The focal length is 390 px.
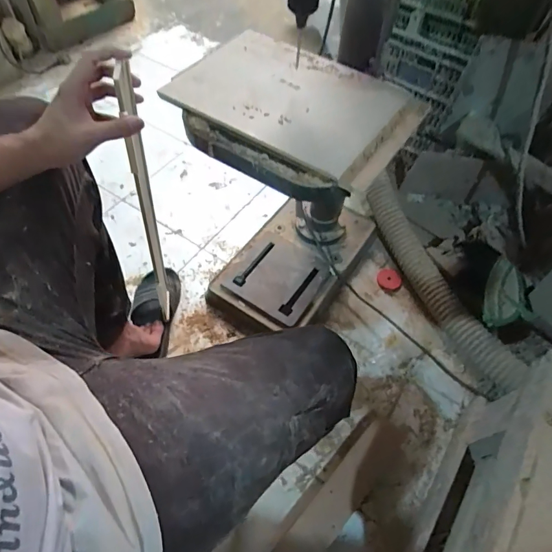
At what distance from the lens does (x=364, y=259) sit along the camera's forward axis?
105.9 centimetres

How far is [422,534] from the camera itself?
0.631 metres

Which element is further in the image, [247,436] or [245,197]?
[245,197]

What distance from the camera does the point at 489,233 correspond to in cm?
105.0

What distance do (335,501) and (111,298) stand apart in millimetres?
543

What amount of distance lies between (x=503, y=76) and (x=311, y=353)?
31.06 inches

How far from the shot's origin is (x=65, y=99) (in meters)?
0.397

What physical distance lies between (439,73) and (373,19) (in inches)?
18.13

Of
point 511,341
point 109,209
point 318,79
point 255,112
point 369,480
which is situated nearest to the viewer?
point 255,112

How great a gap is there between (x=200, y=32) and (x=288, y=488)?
185.0 centimetres

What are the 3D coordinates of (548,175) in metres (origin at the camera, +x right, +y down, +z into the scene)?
(0.620, -0.228, 0.913)

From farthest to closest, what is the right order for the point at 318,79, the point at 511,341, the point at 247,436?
1. the point at 511,341
2. the point at 318,79
3. the point at 247,436

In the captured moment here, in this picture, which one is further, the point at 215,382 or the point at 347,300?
the point at 347,300

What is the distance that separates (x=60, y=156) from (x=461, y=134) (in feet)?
2.794

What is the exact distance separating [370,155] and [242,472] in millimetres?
399

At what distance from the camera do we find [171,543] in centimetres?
36.9

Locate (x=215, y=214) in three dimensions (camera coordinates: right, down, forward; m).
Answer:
(-0.175, -0.177, 1.136)

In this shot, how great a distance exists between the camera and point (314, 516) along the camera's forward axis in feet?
2.245

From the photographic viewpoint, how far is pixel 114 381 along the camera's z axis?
408 mm

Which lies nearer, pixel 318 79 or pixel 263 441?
pixel 263 441

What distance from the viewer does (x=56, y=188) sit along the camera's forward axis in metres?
0.446

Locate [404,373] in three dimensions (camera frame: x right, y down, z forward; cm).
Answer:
(28.8, 22.0, 87.8)

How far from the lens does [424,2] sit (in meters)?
1.001
